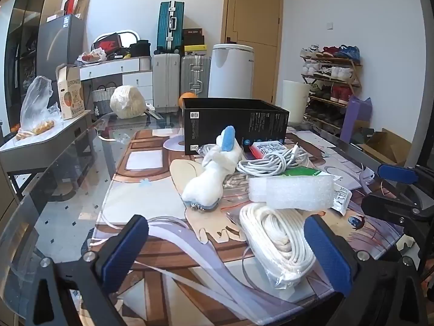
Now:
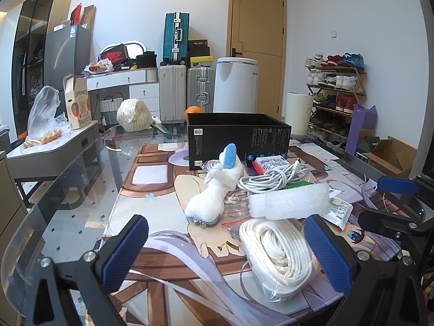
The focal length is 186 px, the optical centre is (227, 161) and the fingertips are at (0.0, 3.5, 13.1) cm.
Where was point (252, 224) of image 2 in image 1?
[252, 208]
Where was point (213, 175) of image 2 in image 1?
[212, 157]
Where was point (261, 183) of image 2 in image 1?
[261, 166]
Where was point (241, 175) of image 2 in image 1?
[240, 158]
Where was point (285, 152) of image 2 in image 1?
[282, 138]
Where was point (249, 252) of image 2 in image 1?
[251, 237]
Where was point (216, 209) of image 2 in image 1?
[215, 193]
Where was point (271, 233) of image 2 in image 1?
[272, 217]
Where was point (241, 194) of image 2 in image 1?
[239, 178]
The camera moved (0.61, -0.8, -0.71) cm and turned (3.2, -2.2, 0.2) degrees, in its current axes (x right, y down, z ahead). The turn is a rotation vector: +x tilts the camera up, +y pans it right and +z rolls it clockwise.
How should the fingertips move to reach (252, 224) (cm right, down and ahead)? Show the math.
Match in image 1: (252, 208)
Lens distortion: small
With the camera's turn undone = (252, 208) rotated by (-3.2, 2.2, -0.2) degrees = (260, 219)
Disparity in x = 260 − 252 = 8 px, too small to triangulate
Depth by eye ≈ 17.0 cm
Right of the camera ≈ 2.4 cm
Down from the camera ≈ 6.0 cm
Offset = (right, down, depth) − fingertips = (2.4, 6.0, 17.0) − (0.0, 3.5, 13.1) = (2.4, 2.5, 3.9) cm
Between the fingers? no
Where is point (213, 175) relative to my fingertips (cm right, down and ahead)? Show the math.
Match in image 1: (212, 157)
Lens distortion: small
With the camera's turn undone = (212, 157) rotated by (-3.2, 2.2, -0.2) degrees = (219, 167)
Disparity in y = 167 − 175 = -8 px, too small to triangulate
Depth by eye ≈ 19.1 cm
Right of the camera = (x − centre x) × depth / focal length = (213 − 227) × 19.1 / 186 = -1.4 cm
Down from the camera = (y − centre y) × depth / focal length = (175 − 161) × 19.1 / 186 = 1.4 cm
Offset = (right, down, depth) − fingertips = (-1.4, 1.4, 19.1) − (0.0, 3.5, 13.1) = (-1.4, -2.1, 6.0) cm
Between the fingers? no
